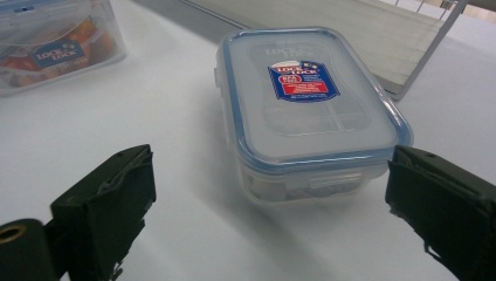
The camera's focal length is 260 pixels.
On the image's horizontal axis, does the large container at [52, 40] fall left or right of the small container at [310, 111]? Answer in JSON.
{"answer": "left"}
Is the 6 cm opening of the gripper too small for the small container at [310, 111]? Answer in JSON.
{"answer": true}
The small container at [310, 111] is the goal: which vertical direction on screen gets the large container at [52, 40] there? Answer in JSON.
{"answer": "down"}
